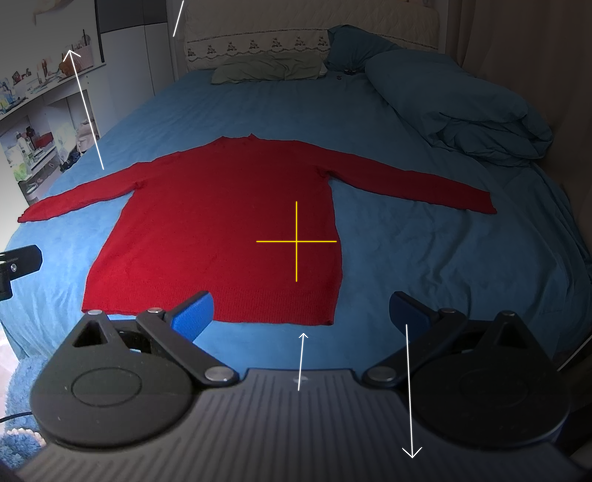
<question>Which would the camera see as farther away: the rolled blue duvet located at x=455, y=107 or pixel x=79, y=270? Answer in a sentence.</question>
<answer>Between the rolled blue duvet located at x=455, y=107 and pixel x=79, y=270, the greater distance from the camera belongs to the rolled blue duvet located at x=455, y=107.</answer>
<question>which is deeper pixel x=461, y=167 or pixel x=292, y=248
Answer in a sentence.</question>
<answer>Depth comparison of pixel x=461, y=167 and pixel x=292, y=248: the farther is pixel x=461, y=167.</answer>
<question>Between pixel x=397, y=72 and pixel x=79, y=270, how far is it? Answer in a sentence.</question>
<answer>From pixel x=79, y=270 to pixel x=397, y=72 it is 1.158 metres.</answer>
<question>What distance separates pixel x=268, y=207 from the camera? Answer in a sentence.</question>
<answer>Seen from the camera, pixel x=268, y=207 lies at a depth of 0.510 metres.</answer>
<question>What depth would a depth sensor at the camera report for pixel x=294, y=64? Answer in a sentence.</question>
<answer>The range from the camera to pixel x=294, y=64 is 1.279 metres.</answer>
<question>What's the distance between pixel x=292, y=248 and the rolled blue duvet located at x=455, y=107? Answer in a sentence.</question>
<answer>The rolled blue duvet located at x=455, y=107 lies at a distance from pixel x=292, y=248 of about 0.609 metres.</answer>
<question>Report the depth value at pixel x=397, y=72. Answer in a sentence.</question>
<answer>The image puts pixel x=397, y=72 at a depth of 0.879 metres.</answer>
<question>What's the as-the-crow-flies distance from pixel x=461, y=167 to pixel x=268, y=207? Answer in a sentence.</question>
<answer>Between pixel x=461, y=167 and pixel x=268, y=207, the distance is 0.520 metres.</answer>
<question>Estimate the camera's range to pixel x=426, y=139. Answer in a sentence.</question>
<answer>The z-distance from the camera to pixel x=426, y=139 is 0.700 metres.</answer>
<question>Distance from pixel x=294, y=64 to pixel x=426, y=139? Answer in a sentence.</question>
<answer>Measured in 3D, the distance from pixel x=426, y=139 to pixel x=294, y=64 is 0.946 metres.</answer>
